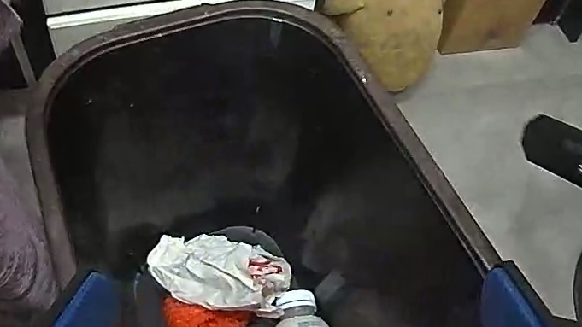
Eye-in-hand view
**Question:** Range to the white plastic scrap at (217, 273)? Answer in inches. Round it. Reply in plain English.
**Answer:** The distance between the lens and the white plastic scrap at (217, 273) is 18 inches.

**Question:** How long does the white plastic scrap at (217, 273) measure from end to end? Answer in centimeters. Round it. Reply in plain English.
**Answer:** From one end to the other, the white plastic scrap at (217, 273) is roughly 14 centimeters.

